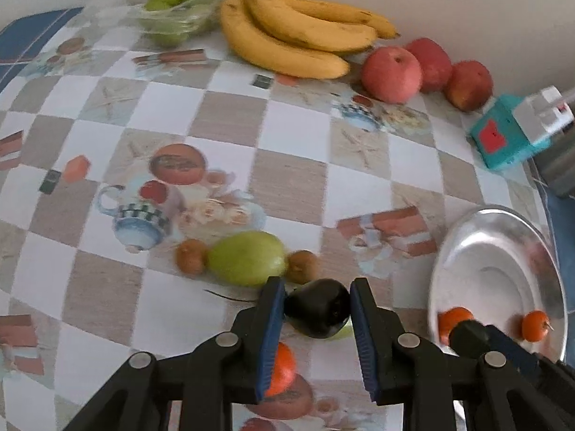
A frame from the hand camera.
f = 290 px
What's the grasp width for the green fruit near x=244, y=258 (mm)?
I'd put it at 37 millimetres.
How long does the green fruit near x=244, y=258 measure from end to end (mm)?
Looks like 53 millimetres.
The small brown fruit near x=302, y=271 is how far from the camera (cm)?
20.0 centimetres.
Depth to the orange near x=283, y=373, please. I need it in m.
The orange near x=283, y=373 sits about 0.159 metres away.
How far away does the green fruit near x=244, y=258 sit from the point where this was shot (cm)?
The green fruit near x=244, y=258 sits about 18.2 centimetres away.
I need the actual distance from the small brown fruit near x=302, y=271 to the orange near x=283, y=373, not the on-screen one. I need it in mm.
Estimated: 72 millimetres.
